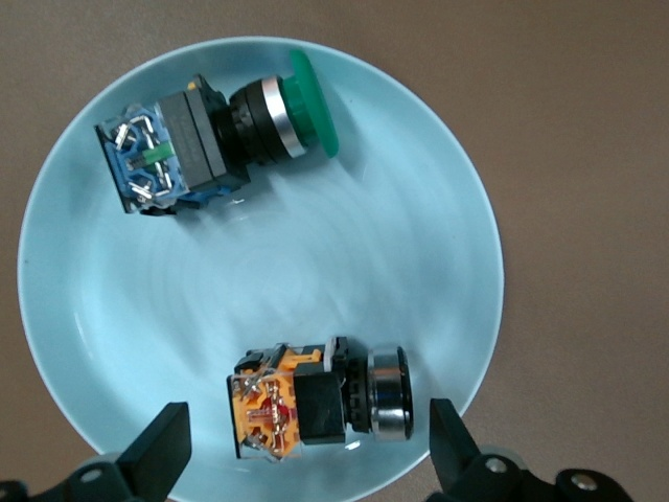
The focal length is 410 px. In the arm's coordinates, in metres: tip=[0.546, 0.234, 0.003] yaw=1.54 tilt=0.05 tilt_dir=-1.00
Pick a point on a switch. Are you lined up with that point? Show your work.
Switch: at (319, 404)
Spot straight below the gripper: (312, 408)
Error right in the image ≈ 0.005 m
Error up in the image ≈ 0.012 m
Image right, in the arm's axes = (cos(yaw), sin(yaw)) = (cos(1.54), sin(1.54)) = (0.031, 1.000)
Image up, in the arm's axes = (-sin(yaw), cos(yaw)) = (-1.000, 0.031)
Move = error right × image right + error up × image up = 0.005 × (0.031, 1.000) + 0.012 × (-1.000, 0.031) = (-0.012, 0.005) m
Target = tip + move = (0.546, 0.234) + (-0.012, 0.005) = (0.534, 0.239) m
Length of the move = √((-0.012)² + 0.005²) = 0.013 m
Lined up (within 0.02 m)? 0.013 < 0.02, so yes
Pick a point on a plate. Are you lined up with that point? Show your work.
Plate: at (344, 260)
Spot straight below the gripper: (312, 408)
Error right in the image ≈ 0.013 m
Error up in the image ≈ 0.059 m
Image right, in the arm's axes = (cos(yaw), sin(yaw)) = (cos(1.54), sin(1.54)) = (0.031, 1.000)
Image up, in the arm's axes = (-sin(yaw), cos(yaw)) = (-1.000, 0.031)
Move = error right × image right + error up × image up = 0.013 × (0.031, 1.000) + 0.059 × (-1.000, 0.031) = (-0.059, 0.015) m
Target = tip + move = (0.546, 0.234) + (-0.059, 0.015) = (0.487, 0.249) m
Length of the move = √((-0.059)² + 0.015²) = 0.061 m
Lined up (within 0.02 m)? 0.061 ≥ 0.02, so no
